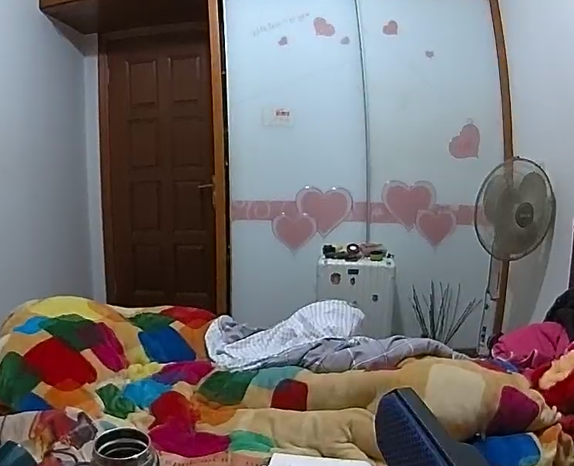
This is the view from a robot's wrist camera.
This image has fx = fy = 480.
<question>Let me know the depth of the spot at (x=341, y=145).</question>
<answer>About 2.41 m</answer>
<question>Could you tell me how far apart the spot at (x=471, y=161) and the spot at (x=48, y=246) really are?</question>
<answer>About 2.42 m</answer>
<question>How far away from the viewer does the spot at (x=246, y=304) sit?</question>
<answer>About 2.50 m</answer>
